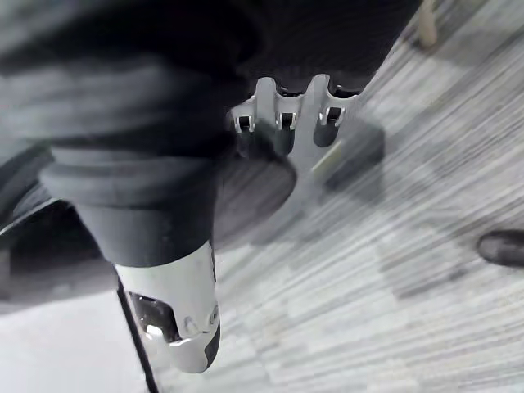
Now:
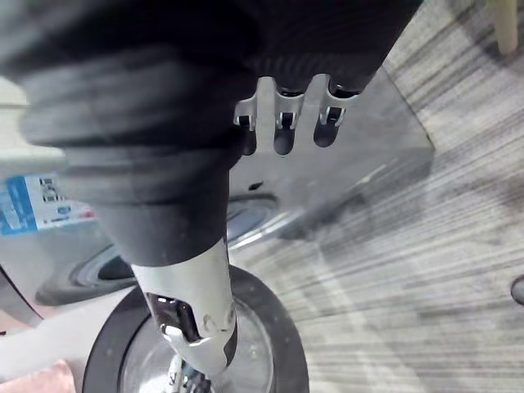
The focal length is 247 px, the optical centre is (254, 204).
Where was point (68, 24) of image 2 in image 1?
on the gripper
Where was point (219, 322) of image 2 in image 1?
on the gripper
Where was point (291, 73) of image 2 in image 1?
on the gripper
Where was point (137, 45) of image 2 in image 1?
on the gripper
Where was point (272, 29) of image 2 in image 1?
on the gripper
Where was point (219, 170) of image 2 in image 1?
on the gripper
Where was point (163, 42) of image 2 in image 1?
on the gripper
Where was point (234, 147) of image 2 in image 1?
on the gripper
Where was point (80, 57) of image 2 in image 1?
on the gripper
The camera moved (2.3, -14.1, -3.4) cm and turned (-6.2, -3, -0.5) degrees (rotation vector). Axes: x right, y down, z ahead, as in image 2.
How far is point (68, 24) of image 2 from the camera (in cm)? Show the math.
Match in image 1: it moves with the camera, so can't triangulate
Depth ≈ 3.5 cm
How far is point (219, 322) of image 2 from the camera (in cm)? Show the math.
Match in image 1: it moves with the camera, so can't triangulate
Depth ≈ 9.1 cm
